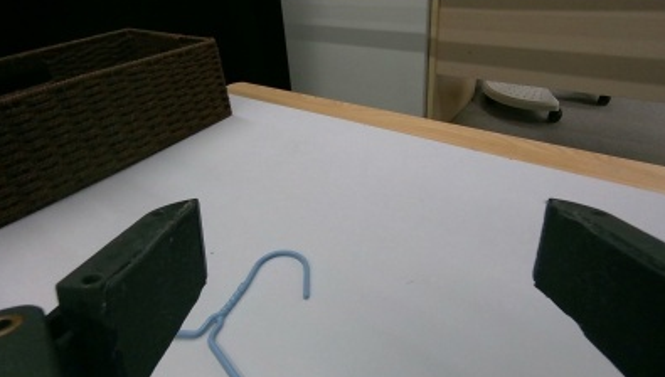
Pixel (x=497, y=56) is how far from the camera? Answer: The picture puts pixel (x=497, y=56) at a depth of 1.32 m.
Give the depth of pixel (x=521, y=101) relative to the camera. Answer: From the viewpoint of this photo, pixel (x=521, y=101) is 1.67 m away.
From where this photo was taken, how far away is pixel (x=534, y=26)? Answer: The distance between the lens and pixel (x=534, y=26) is 1.20 m.
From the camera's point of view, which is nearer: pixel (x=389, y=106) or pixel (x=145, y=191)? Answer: Checking pixel (x=389, y=106) against pixel (x=145, y=191), the one with less depth is pixel (x=145, y=191).
